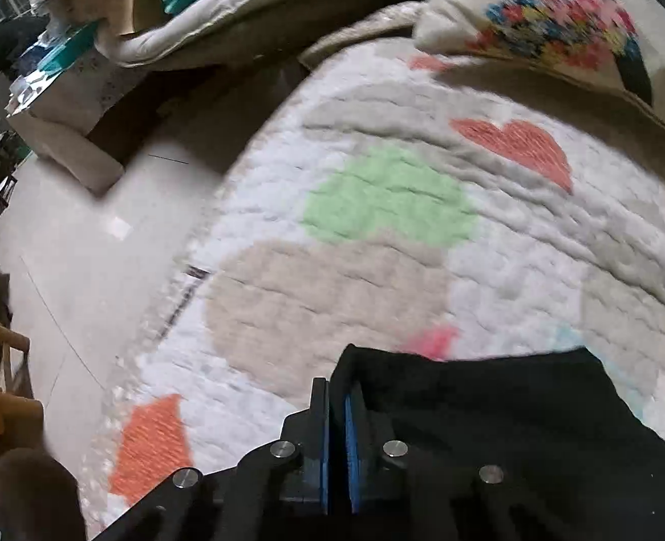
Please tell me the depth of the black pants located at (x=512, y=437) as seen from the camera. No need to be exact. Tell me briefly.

I'd estimate 11 centimeters.

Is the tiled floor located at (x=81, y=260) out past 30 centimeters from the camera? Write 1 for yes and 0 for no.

1

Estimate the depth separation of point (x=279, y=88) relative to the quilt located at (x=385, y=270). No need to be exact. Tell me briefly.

Roughly 69 centimeters farther from the camera.

